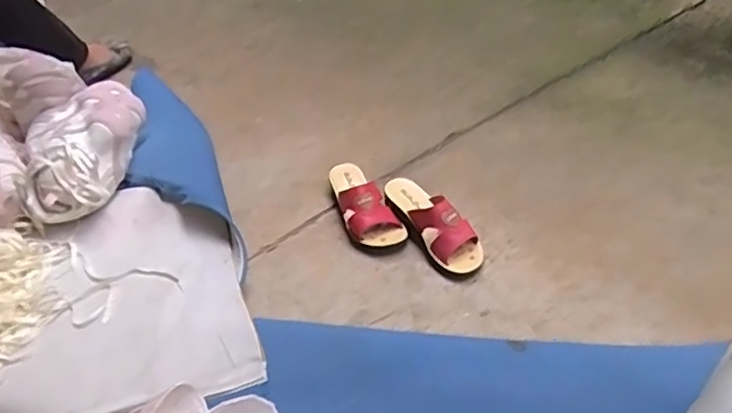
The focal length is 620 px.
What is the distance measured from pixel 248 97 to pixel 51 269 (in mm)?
561

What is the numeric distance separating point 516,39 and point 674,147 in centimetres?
52.1

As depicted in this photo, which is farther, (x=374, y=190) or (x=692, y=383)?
(x=374, y=190)

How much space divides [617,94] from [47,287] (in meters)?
1.16

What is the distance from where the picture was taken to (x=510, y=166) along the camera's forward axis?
1.19 metres

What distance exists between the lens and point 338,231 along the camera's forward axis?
1.09 metres

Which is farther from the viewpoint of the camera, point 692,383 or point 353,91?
point 353,91

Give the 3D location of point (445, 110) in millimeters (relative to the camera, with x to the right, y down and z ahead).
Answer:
(170, -205, 1330)

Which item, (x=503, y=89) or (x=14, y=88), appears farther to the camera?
(x=503, y=89)

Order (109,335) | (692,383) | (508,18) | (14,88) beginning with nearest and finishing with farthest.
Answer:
(692,383), (109,335), (14,88), (508,18)

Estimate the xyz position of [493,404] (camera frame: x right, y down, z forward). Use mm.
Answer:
(150, 233, 736)

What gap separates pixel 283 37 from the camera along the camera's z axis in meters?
1.56

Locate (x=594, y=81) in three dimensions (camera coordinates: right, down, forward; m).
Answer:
(0.504, -0.274, 1.374)

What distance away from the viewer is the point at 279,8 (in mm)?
1674

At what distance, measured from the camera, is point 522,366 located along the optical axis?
760 millimetres

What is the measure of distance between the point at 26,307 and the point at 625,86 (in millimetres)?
1229

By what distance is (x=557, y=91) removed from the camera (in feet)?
4.47

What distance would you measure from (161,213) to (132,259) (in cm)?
9.7

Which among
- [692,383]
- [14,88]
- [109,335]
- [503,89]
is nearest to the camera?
[692,383]

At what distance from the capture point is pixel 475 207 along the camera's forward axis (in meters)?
1.10

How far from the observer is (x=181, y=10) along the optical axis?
1775 millimetres

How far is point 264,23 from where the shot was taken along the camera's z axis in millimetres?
1612

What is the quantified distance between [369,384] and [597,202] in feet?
1.77
